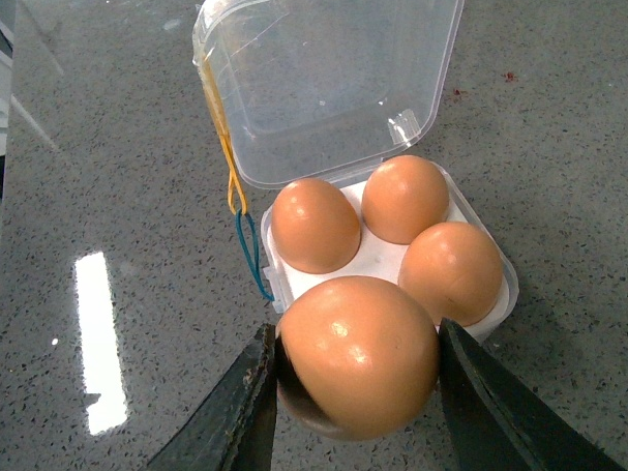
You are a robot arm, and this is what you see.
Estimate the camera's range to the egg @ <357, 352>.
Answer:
about 8.8 cm
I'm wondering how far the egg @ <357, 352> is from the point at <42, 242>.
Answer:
about 26.1 cm
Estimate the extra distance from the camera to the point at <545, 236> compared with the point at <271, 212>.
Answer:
about 3.3 cm
